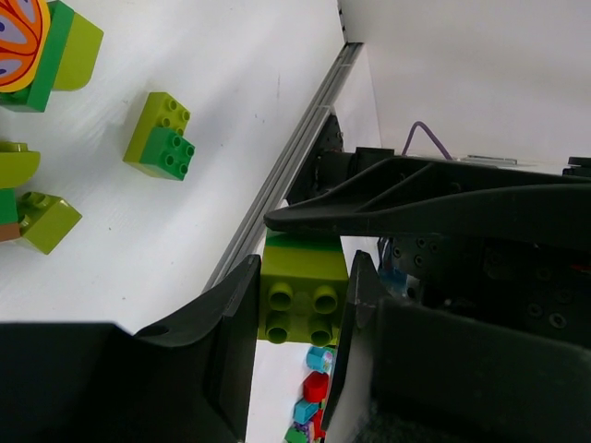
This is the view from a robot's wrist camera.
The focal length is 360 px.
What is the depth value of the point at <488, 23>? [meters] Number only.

0.581

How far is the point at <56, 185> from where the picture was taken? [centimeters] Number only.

24.6

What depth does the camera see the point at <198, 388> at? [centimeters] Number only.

6.2

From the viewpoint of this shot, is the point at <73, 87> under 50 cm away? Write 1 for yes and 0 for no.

1

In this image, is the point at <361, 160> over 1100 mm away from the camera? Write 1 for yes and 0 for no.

0

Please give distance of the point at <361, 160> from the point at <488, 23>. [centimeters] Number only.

32.3

